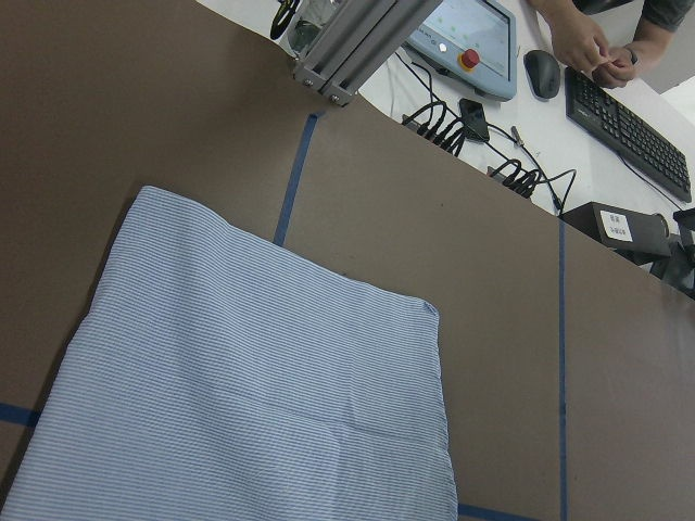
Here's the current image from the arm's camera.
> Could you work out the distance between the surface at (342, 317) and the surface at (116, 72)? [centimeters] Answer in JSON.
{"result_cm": 29.3}
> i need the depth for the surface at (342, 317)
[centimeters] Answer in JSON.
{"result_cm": 47.7}
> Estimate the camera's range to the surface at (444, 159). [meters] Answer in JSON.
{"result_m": 0.629}
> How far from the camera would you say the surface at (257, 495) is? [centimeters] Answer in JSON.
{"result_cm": 37.9}
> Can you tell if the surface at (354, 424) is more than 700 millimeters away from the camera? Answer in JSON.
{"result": false}
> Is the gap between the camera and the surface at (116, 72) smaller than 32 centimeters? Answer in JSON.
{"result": false}
